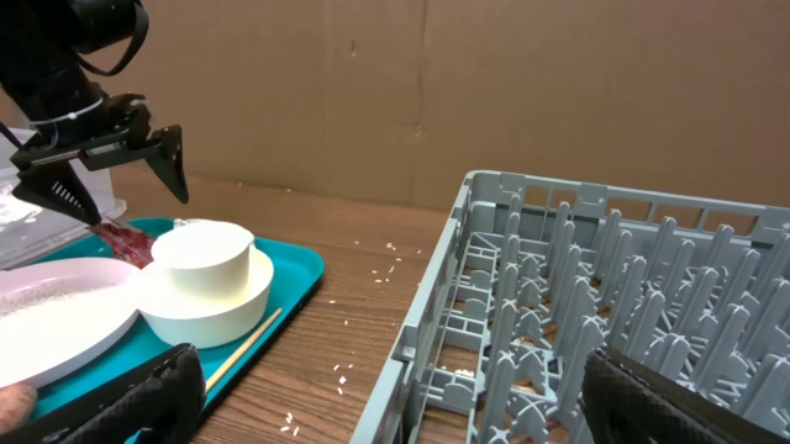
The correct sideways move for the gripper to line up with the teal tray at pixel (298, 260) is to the left.
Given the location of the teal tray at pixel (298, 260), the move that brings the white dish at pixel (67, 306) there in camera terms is 19.9 centimeters right, 3.4 centimeters up and 9.7 centimeters forward.
